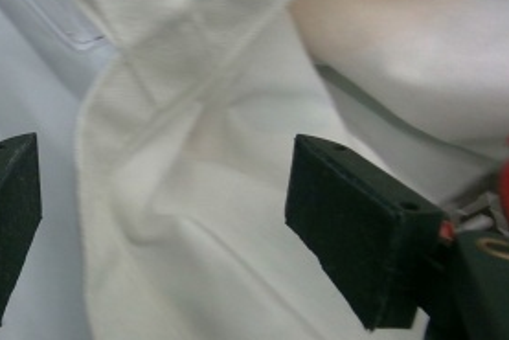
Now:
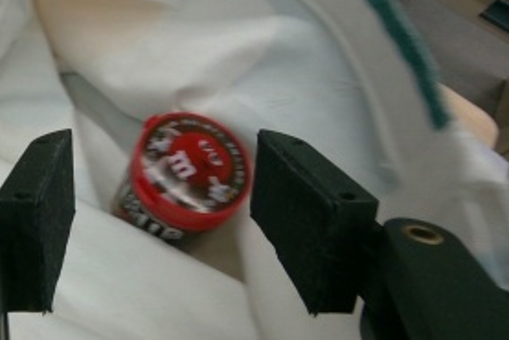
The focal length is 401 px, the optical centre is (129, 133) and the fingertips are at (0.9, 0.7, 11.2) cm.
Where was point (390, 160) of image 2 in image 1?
out of view
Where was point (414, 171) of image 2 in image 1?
out of view
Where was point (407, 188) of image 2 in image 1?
out of view
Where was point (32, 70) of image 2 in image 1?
[284, 57]
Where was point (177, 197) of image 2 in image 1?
out of view
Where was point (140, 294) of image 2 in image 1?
out of view
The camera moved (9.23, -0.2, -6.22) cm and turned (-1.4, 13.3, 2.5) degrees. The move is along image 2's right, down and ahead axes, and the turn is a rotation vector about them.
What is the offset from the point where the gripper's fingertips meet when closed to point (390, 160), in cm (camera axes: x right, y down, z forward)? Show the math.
Match in image 1: out of view, so can't triangulate
Depth ≈ 16.6 cm
Right of the camera = (x - centre x) * depth / focal length = (390 - 129) * 16.6 / 401 = 10.8 cm
Down from the camera = (y - centre y) * depth / focal length = (160 - 133) * 16.6 / 401 = 1.1 cm
Offset = (right, down, depth) - fingertips = (10.8, 1.1, 16.6) - (0.9, 0.7, 11.2) = (9.9, 0.4, 5.4) cm
Would the fingertips close on that exact spot? no
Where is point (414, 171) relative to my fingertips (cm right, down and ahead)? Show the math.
Match in image 1: out of view, so can't triangulate
Depth ≈ 14.8 cm
Right of the camera = (x - centre x) * depth / focal length = (414 - 129) * 14.8 / 401 = 10.5 cm
Down from the camera = (y - centre y) * depth / focal length = (171 - 133) * 14.8 / 401 = 1.4 cm
Offset = (right, down, depth) - fingertips = (10.5, 1.4, 14.8) - (0.9, 0.7, 11.2) = (9.6, 0.7, 3.6) cm
Would the fingertips close on that exact spot? no
